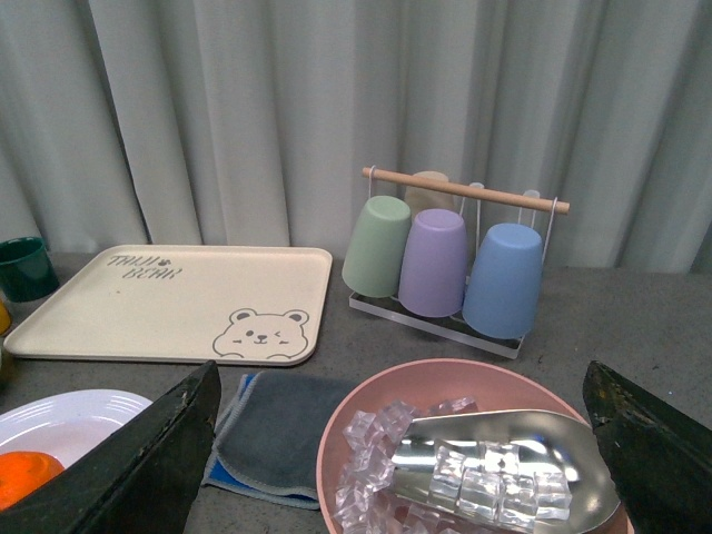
Which side of the orange near (26, 470) is the metal scoop near (554, 442) on, left or right?
Options: left | right
Answer: right
In the horizontal range covered by the orange near (26, 470) and the metal scoop near (554, 442), is the metal scoop near (554, 442) at the right or left end?
Options: left | right
Answer: right
